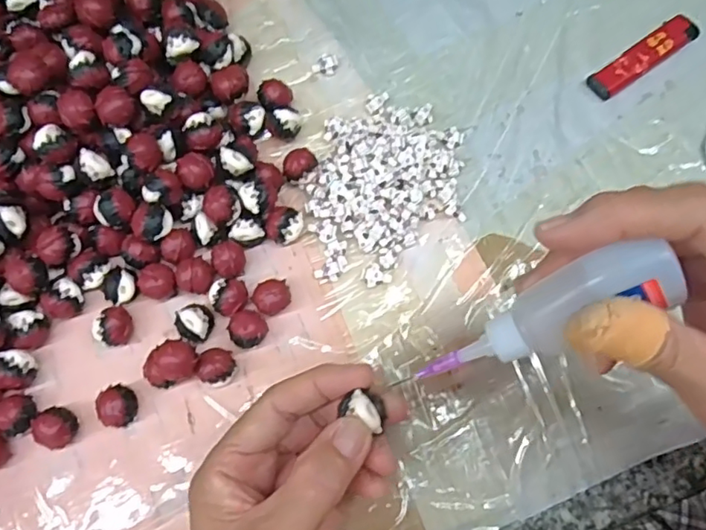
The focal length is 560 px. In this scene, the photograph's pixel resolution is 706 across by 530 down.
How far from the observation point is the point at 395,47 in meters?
0.36

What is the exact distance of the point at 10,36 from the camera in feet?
1.06

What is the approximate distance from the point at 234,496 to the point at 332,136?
0.668 feet

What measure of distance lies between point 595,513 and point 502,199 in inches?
6.80

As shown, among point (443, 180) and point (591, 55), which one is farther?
point (591, 55)

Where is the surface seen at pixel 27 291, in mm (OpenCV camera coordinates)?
(-165, 13, 284)

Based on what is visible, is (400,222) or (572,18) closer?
(400,222)

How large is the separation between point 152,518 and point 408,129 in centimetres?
24.9

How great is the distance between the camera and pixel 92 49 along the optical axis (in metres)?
0.31

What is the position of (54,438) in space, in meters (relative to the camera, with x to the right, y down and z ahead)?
(-0.145, 0.084, 0.272)

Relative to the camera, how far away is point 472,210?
32.2 cm

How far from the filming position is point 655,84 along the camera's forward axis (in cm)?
34.6

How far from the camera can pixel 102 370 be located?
0.30 meters

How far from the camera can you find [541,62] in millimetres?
354

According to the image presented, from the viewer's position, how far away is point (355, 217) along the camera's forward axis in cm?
30.9

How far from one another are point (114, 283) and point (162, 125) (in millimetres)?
87

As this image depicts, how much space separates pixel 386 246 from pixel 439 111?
98mm

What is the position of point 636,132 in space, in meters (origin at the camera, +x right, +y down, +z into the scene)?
(0.171, -0.080, 0.338)

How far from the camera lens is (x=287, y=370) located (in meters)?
0.29

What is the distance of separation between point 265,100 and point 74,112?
0.10m
